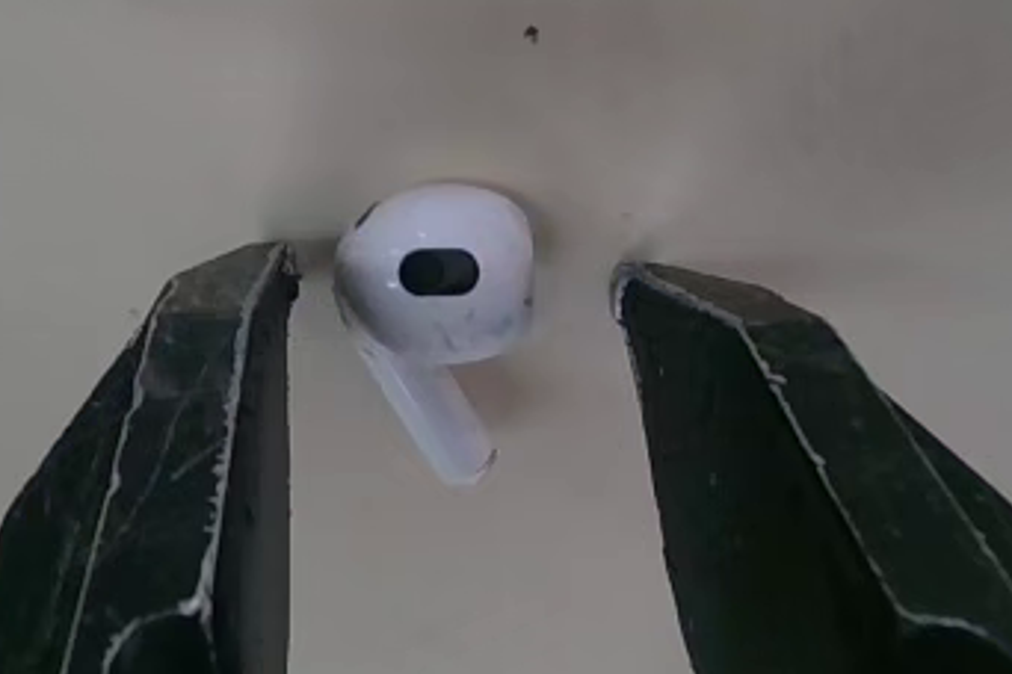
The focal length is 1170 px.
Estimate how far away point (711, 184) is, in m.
0.10
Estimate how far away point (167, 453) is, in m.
0.07
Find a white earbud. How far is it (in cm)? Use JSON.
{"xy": [436, 261], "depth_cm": 10.1}
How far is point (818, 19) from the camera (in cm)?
9.5
